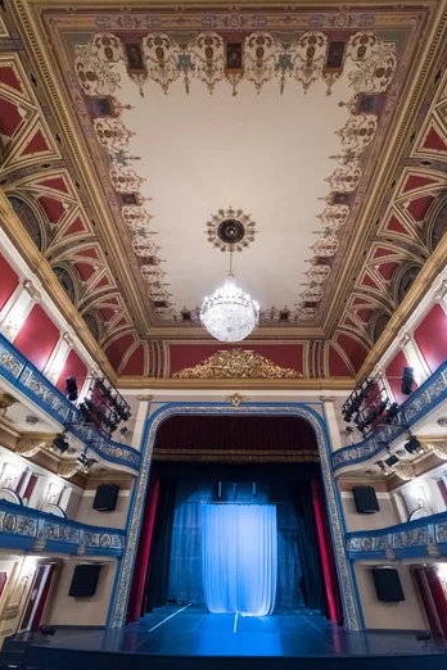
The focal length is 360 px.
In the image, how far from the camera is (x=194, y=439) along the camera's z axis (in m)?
12.5

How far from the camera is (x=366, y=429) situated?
34.8 feet

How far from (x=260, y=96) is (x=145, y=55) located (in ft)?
6.58

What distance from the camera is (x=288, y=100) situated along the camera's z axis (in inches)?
248

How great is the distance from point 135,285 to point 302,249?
489cm

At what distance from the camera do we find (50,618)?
9103 millimetres

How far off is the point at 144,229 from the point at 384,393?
26.0 ft

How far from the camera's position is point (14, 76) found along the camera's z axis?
19.6ft

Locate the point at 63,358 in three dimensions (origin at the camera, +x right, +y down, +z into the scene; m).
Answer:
(-4.18, 0.62, 9.43)

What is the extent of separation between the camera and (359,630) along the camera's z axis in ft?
27.8

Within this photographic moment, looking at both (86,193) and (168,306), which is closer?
(86,193)

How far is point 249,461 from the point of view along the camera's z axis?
11.9 meters

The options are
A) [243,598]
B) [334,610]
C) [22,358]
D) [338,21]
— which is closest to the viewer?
[338,21]

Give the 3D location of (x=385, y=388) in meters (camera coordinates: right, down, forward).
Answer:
(4.62, 1.51, 9.98)

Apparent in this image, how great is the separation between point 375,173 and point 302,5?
323 centimetres

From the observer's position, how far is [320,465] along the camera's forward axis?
11.4 metres

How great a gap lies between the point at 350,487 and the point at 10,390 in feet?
29.9

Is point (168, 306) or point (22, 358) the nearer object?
point (22, 358)

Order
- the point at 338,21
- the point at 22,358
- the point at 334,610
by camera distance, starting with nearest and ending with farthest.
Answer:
1. the point at 338,21
2. the point at 22,358
3. the point at 334,610

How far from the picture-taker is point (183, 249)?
940 centimetres

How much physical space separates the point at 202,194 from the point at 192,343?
5.84 meters

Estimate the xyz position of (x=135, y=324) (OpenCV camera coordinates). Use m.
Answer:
(-2.94, -0.37, 12.00)

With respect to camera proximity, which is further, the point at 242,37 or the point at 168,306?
the point at 168,306
